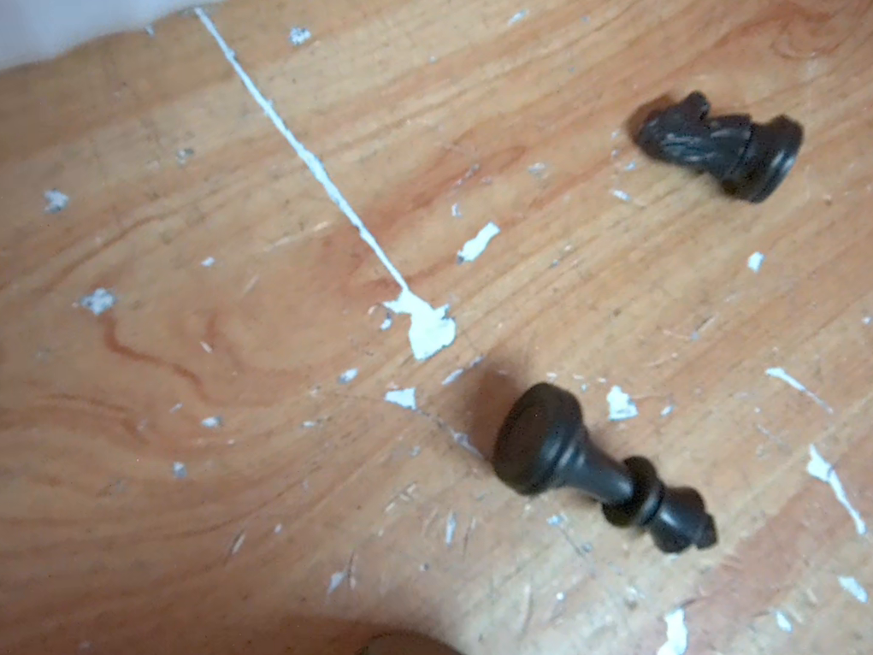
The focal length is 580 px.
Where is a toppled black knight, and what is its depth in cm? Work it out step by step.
Position in the image: (716, 143)
Endpoints: (633, 121), (792, 167)
Span in pixels = sqrt((792 - 633)^2 + (167 - 121)^2) = 166 px
True span ≈ 3.5 cm
Distance from the camera = focal length * true span / span in pixels = 580 * 3.5 / 166 = 12.2 cm
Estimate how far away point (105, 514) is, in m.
0.092
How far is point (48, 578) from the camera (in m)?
0.089
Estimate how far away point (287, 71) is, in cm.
11.3
